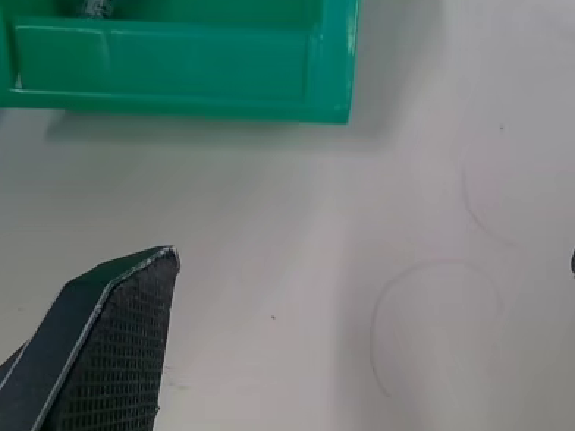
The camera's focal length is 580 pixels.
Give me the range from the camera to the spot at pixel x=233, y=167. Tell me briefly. Estimated at 18.9 cm.
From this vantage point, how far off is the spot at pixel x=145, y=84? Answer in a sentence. It's 18.6 cm away.
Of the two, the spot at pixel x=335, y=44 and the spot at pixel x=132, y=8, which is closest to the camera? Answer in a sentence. That's the spot at pixel x=335, y=44.
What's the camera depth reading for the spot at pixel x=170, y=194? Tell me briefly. About 18.3 cm.
